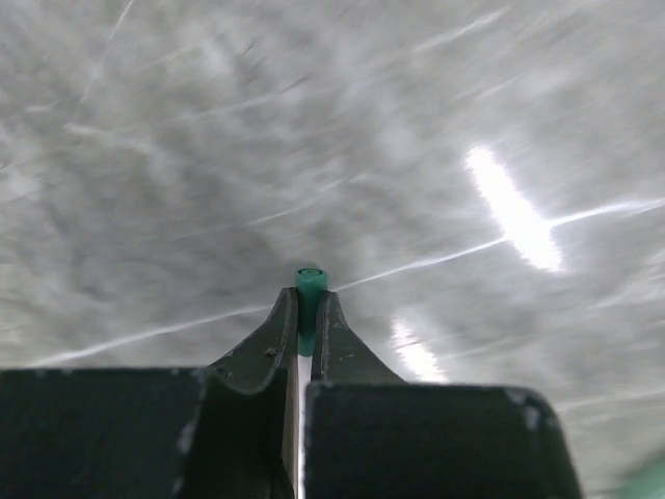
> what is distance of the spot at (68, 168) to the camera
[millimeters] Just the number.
150
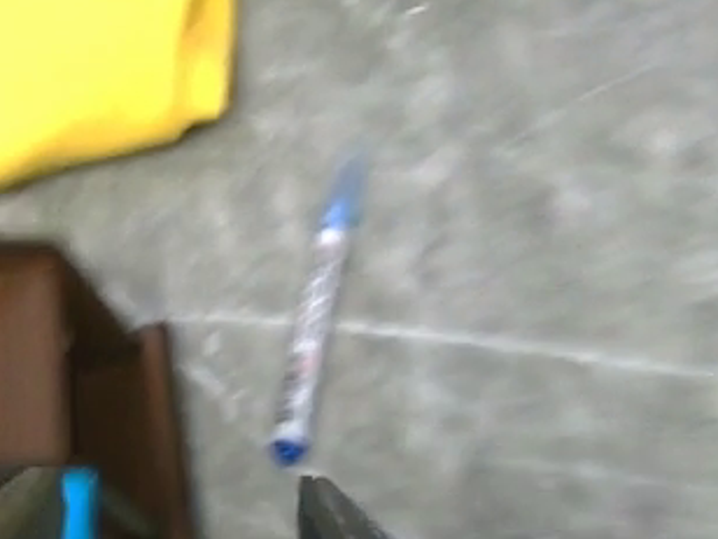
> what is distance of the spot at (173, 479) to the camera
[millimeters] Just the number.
305
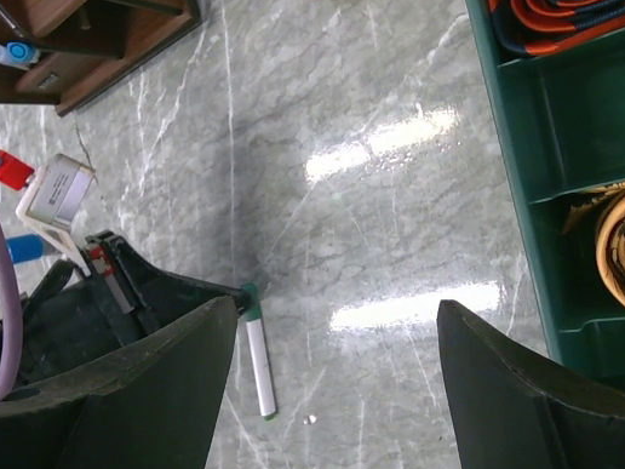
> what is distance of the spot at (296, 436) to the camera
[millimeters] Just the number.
415
